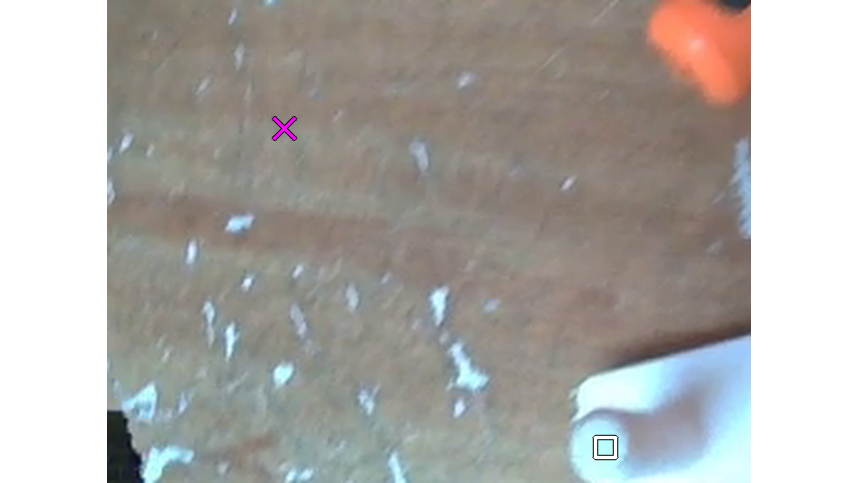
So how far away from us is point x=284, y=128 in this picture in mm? 311
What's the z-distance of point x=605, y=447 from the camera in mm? 173
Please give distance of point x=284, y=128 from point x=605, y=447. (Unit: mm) 173
